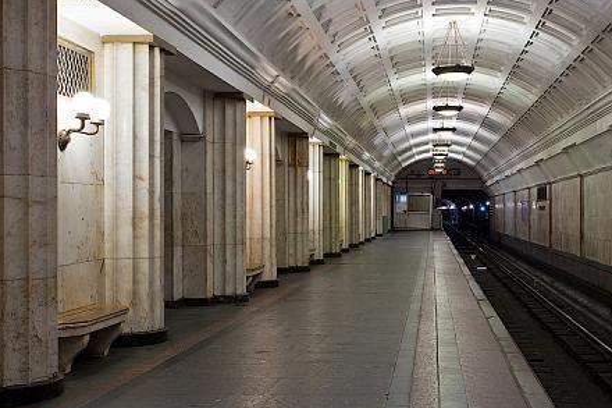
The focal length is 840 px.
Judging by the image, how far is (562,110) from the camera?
20378 millimetres

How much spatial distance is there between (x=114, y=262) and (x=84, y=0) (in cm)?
269

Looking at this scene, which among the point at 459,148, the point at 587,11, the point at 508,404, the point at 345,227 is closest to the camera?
the point at 508,404

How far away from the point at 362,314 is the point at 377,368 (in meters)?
3.80

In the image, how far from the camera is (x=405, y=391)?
241 inches

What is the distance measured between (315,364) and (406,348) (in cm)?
121

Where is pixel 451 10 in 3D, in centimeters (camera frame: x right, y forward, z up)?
(269, 1542, 357)

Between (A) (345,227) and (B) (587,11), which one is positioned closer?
(B) (587,11)

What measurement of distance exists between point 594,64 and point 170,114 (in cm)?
820

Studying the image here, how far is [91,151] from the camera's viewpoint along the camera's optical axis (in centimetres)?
821

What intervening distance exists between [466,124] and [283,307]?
23.6 metres

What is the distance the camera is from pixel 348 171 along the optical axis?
28948 millimetres

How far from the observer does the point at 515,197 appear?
39.8m

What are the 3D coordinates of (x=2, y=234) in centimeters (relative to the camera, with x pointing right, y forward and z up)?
(-213, 593, -22)

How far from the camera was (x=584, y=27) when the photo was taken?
1394 cm

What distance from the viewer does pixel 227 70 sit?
11.2m

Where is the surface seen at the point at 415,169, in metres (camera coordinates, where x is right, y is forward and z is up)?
(7.15, 54.60, 2.28)

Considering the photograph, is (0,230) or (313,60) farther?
(313,60)

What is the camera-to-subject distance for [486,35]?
1749 cm

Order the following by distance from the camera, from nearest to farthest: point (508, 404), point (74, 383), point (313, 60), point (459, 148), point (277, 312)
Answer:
point (508, 404) < point (74, 383) < point (277, 312) < point (313, 60) < point (459, 148)

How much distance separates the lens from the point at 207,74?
10.6 metres

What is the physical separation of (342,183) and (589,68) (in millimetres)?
11485

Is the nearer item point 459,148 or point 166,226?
point 166,226
